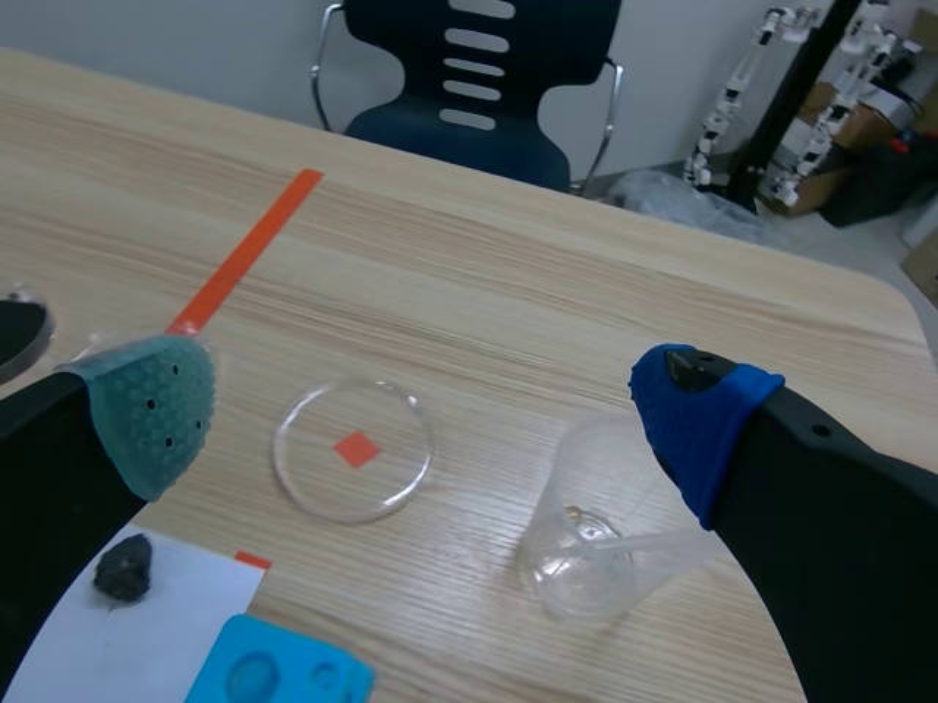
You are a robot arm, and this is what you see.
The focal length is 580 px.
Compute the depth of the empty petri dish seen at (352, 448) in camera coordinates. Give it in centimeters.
34.0cm
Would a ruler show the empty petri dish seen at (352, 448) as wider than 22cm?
no
